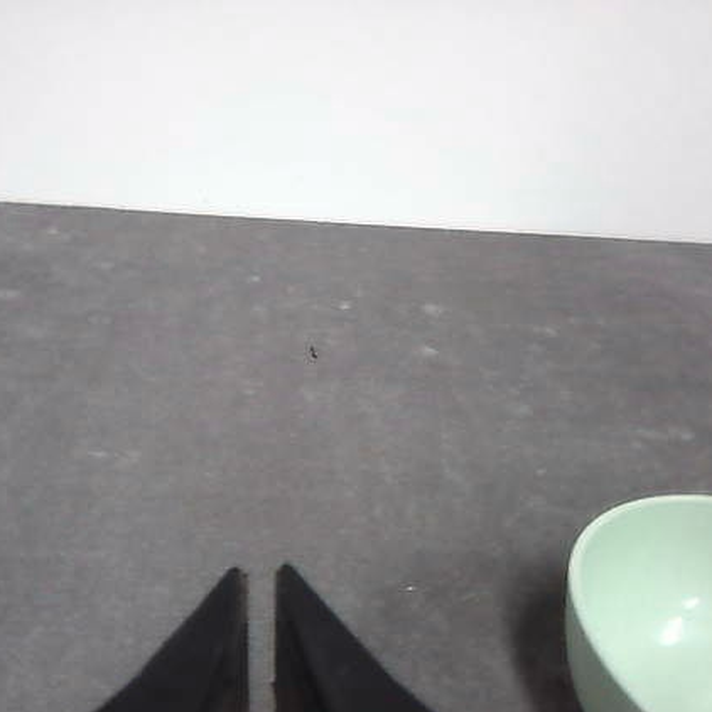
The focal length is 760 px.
<question>Which way is the green bowl at x=679, y=577 from the gripper, left or right?</question>
<answer>right</answer>
<question>Along the approach axis only, how far from the fingertips to the green bowl at x=679, y=577 (metres)? Number only.</question>
<answer>0.132</answer>
